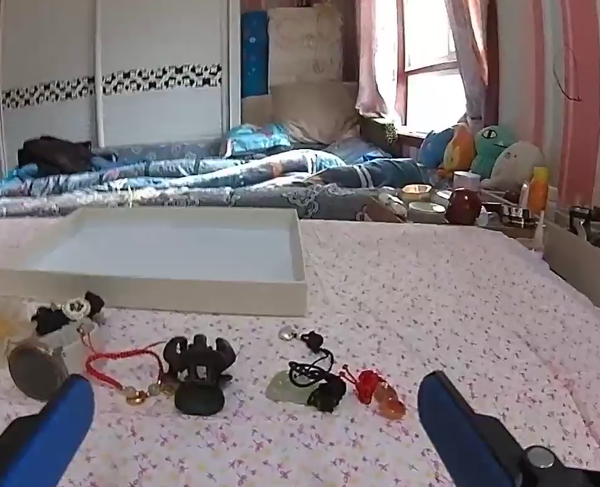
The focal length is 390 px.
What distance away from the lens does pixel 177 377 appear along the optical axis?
250 mm

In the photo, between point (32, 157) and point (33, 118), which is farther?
point (33, 118)

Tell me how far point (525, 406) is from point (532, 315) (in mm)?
159

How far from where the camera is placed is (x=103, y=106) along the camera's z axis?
2.570m

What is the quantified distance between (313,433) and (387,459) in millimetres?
48

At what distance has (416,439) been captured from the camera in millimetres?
213

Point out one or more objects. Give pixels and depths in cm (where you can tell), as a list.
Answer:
- white tray (164, 281): 33.2 cm
- orange-red charm (381, 396): 24.6 cm
- pale green pendant (304, 383): 24.8 cm
- red cord bracelet (126, 367)

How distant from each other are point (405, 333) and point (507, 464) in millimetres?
274

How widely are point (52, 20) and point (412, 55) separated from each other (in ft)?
8.827

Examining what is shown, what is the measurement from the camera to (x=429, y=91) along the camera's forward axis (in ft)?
7.000

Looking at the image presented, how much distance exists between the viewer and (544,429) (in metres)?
0.211

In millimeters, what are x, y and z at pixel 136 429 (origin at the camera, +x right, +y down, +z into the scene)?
(-97, 113, 204)

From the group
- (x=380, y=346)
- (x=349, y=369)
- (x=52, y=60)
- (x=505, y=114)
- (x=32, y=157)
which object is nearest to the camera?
(x=349, y=369)

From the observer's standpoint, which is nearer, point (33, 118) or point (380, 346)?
point (380, 346)

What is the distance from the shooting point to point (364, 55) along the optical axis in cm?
218.2

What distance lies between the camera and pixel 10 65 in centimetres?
231.0

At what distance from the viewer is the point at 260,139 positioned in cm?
244.2

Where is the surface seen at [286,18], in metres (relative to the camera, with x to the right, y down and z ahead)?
(-0.055, -1.715, 2.640)
